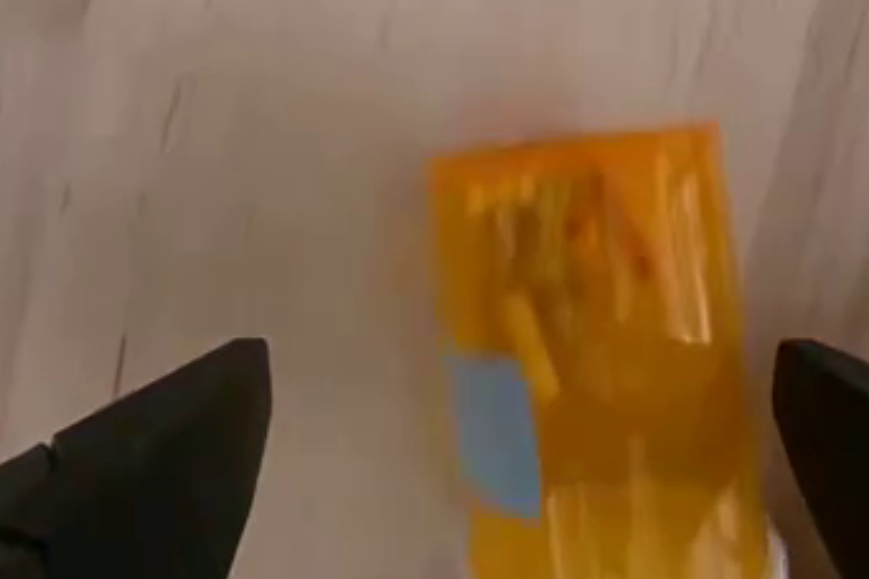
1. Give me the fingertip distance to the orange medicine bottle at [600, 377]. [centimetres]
About 1.3 centimeters
